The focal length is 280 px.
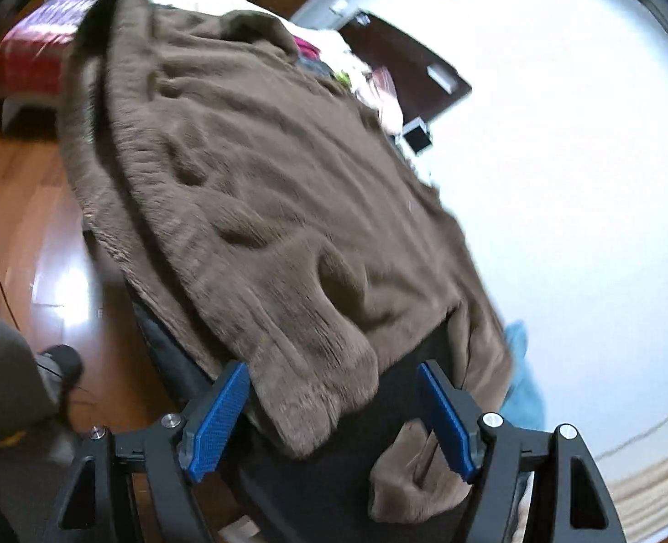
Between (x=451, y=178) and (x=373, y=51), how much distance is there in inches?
51.01

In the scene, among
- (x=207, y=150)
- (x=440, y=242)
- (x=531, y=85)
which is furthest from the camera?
(x=531, y=85)

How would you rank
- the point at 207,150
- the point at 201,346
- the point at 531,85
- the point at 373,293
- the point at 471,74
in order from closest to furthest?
the point at 201,346, the point at 207,150, the point at 373,293, the point at 531,85, the point at 471,74

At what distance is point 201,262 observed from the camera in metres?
0.132

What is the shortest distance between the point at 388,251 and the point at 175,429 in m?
0.264

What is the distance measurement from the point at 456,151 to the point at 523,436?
4.664 feet

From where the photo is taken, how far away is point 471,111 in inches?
45.51

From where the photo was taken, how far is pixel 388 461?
166 millimetres

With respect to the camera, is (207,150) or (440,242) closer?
(207,150)

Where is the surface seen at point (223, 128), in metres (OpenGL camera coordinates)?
(-0.090, 0.119, -0.198)

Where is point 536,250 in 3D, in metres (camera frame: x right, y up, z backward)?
(0.823, 0.101, -0.932)

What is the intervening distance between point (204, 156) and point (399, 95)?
1664 mm

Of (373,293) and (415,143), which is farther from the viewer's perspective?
(415,143)

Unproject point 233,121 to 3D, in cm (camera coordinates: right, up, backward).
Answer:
(-8.7, 13.1, -21.0)

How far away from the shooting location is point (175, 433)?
6.1cm

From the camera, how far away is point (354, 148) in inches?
15.03

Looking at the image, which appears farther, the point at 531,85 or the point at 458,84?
the point at 458,84

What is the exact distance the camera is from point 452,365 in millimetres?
313

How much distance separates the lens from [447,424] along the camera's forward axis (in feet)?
0.245

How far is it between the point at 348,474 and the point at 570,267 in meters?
1.159

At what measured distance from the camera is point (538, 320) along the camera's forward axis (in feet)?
2.940

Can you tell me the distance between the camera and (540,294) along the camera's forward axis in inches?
35.64

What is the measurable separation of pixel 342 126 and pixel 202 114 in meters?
0.269
